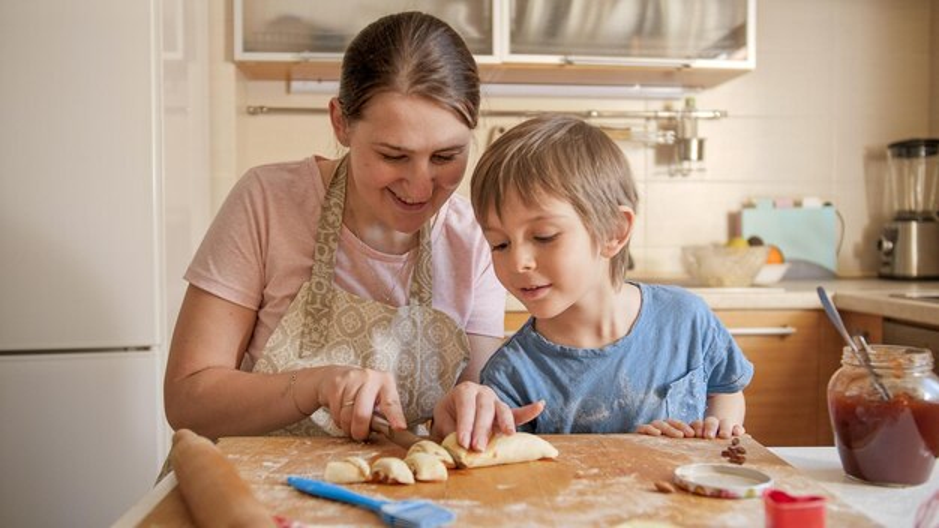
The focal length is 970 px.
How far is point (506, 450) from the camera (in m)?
1.005
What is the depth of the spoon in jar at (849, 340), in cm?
93.7
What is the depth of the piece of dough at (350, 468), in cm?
92.9
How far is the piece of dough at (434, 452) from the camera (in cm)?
98.4
